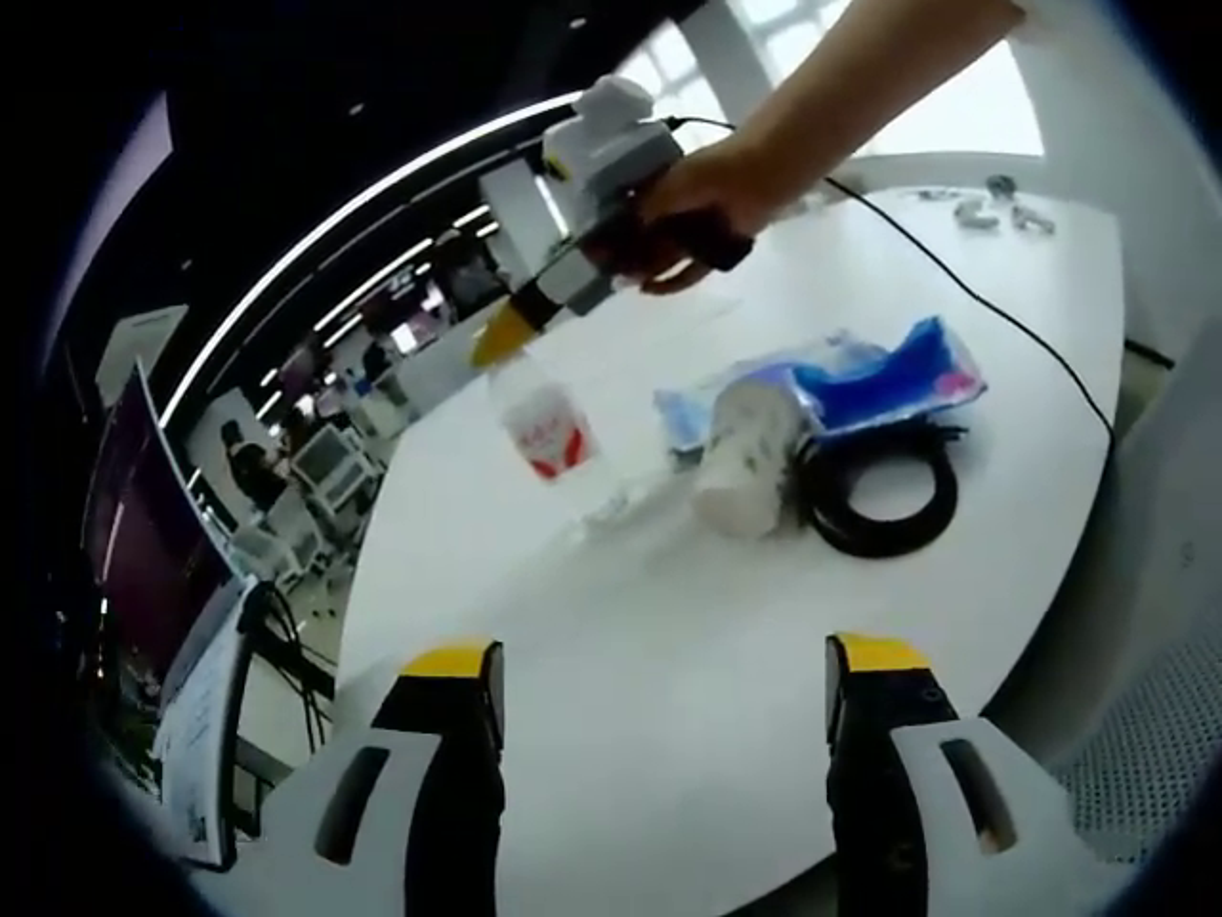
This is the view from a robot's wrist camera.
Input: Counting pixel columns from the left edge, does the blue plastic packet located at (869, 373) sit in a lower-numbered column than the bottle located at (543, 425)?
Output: no
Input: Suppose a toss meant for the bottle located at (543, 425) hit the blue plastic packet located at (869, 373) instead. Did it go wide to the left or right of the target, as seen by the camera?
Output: right
